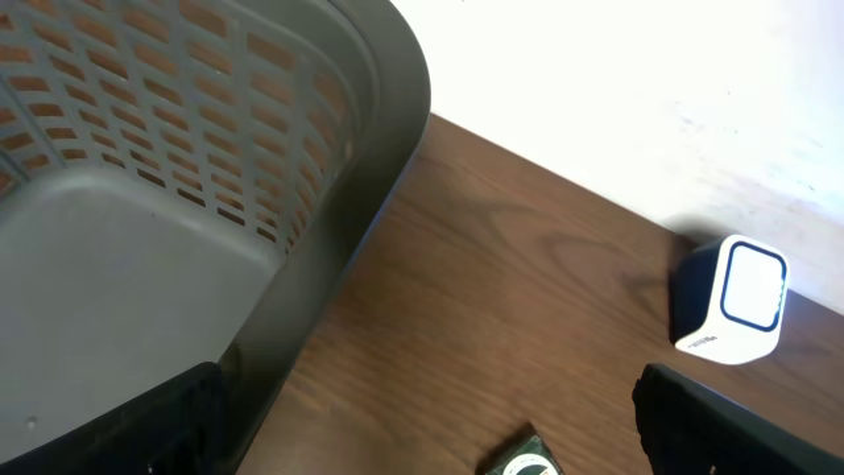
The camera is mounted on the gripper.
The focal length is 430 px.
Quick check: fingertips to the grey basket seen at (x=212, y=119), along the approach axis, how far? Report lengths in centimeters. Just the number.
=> 18.5
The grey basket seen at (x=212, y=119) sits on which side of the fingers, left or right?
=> left
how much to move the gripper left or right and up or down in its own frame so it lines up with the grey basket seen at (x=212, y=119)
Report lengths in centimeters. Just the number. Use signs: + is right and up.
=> -12.5, 2.5
